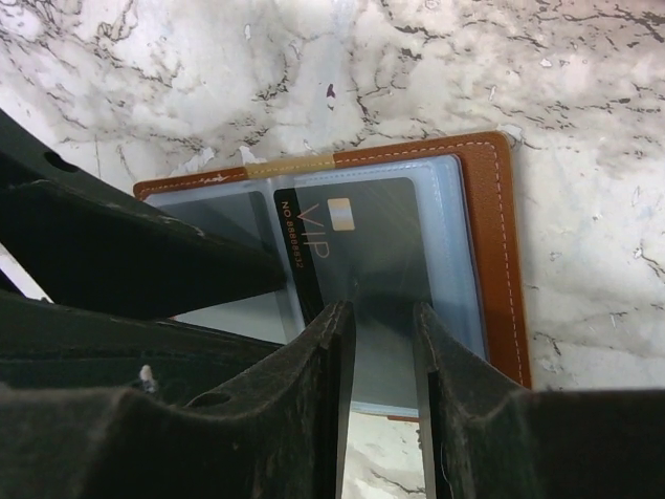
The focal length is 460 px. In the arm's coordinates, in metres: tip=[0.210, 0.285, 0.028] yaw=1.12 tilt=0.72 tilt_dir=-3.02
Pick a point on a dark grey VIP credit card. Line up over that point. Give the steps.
Dark grey VIP credit card: pixel (351, 220)
Going straight down, the gripper lands at: (392, 303)
Offset right in the picture ≈ -0.014 m
Offset up in the picture ≈ 0.029 m
Picture right, in the arm's axes = (cos(yaw), sin(yaw)) = (cos(1.12), sin(1.12)) = (0.436, 0.900)
Picture up, in the arm's axes = (-sin(yaw), cos(yaw)) = (-0.900, 0.436)
Move = offset right * picture right + offset up * picture up = -0.014 * (0.436, 0.900) + 0.029 * (-0.900, 0.436) = (-0.032, 0.000) m
Target = tip + move = (0.210, 0.285) + (-0.032, 0.000) = (0.178, 0.285) m
Distance to move = sqrt((-0.032)^2 + 0.000^2) = 0.032 m
Lined up before the move (within 0.02 m)? 0.032 >= 0.02, so no
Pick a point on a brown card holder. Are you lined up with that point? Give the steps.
Brown card holder: pixel (480, 149)
Going straight down, the gripper lands at: (392, 303)
Offset right in the picture ≈ 0.027 m
Offset up in the picture ≈ 0.052 m
Picture right, in the arm's axes = (cos(yaw), sin(yaw)) = (cos(1.12), sin(1.12)) = (0.436, 0.900)
Picture up, in the arm's axes = (-sin(yaw), cos(yaw)) = (-0.900, 0.436)
Move = offset right * picture right + offset up * picture up = 0.027 * (0.436, 0.900) + 0.052 * (-0.900, 0.436) = (-0.035, 0.047) m
Target = tip + move = (0.210, 0.285) + (-0.035, 0.047) = (0.175, 0.332) m
Distance to move = sqrt((-0.035)^2 + 0.047^2) = 0.059 m
Lined up (within 0.02 m)? 0.059 >= 0.02, so no
